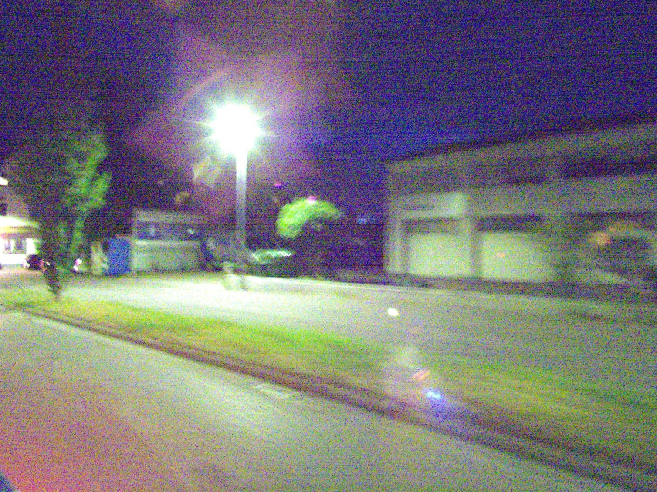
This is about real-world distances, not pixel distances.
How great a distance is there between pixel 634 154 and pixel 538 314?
11160 millimetres

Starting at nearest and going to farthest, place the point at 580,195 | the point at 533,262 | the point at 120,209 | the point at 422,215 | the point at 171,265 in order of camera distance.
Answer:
the point at 580,195
the point at 533,262
the point at 422,215
the point at 171,265
the point at 120,209

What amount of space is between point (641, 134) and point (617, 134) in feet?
2.46

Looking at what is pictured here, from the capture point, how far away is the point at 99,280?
2471 cm

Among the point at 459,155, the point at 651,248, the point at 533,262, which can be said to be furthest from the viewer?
the point at 459,155

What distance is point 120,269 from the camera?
25.4 meters

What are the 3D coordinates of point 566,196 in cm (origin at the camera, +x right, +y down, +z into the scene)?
(977, -196, 1803)

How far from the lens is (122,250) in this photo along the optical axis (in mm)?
25518

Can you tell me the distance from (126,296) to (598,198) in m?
18.4

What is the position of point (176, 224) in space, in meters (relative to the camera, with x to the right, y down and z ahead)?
(-9.82, -1.36, 27.88)

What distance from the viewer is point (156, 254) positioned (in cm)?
2716

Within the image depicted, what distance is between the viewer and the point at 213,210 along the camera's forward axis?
36.1m

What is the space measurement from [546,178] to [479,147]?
5.49 m

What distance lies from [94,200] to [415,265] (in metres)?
15.4

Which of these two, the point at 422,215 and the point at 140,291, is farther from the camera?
the point at 422,215

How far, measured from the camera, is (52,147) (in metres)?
12.4

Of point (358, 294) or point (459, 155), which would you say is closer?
point (358, 294)

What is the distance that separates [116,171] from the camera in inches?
1163

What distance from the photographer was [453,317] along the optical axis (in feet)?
30.5

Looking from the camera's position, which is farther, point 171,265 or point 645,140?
point 171,265

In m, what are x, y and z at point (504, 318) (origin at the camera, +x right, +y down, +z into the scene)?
(3.57, 1.44, 8.92)

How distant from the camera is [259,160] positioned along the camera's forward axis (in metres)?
39.8

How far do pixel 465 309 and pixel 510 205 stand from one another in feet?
35.7
